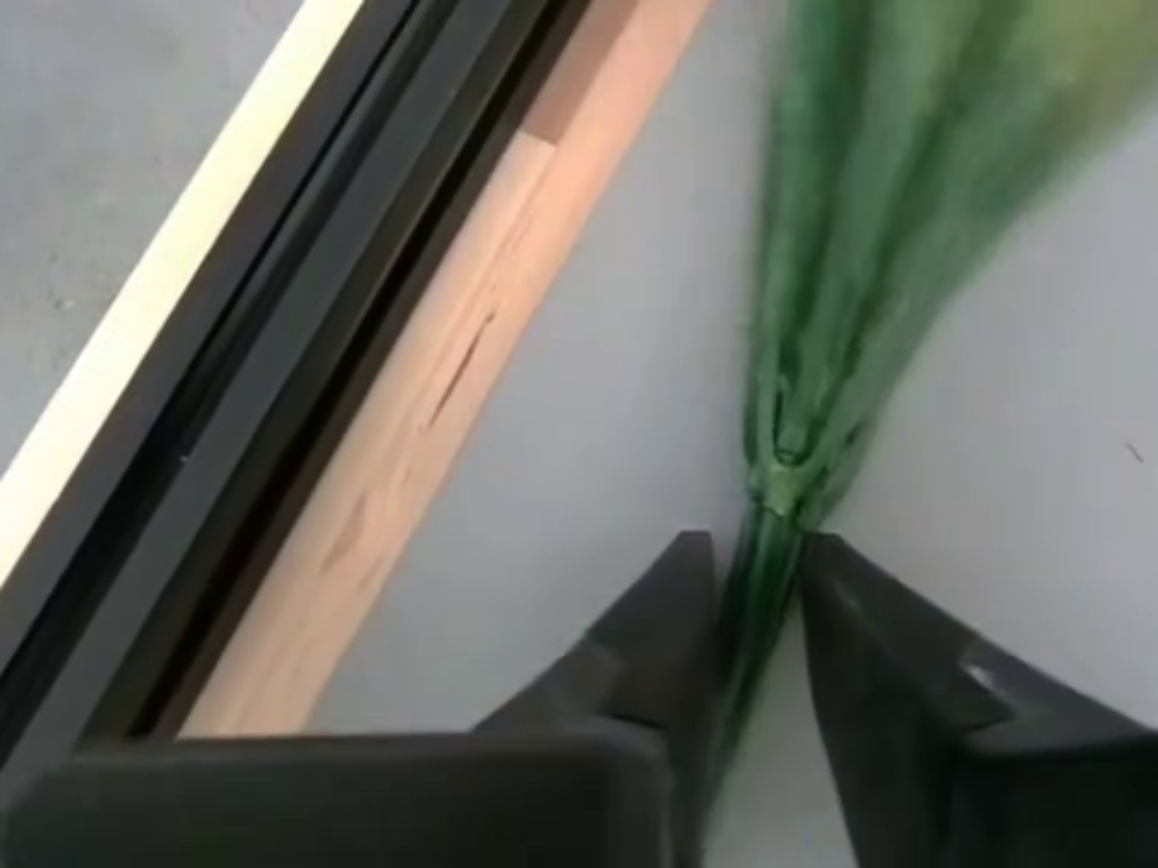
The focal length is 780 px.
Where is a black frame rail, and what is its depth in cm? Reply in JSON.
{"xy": [104, 630], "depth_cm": 10.9}
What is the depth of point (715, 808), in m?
0.102
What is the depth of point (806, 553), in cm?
10.2
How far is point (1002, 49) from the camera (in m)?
0.109
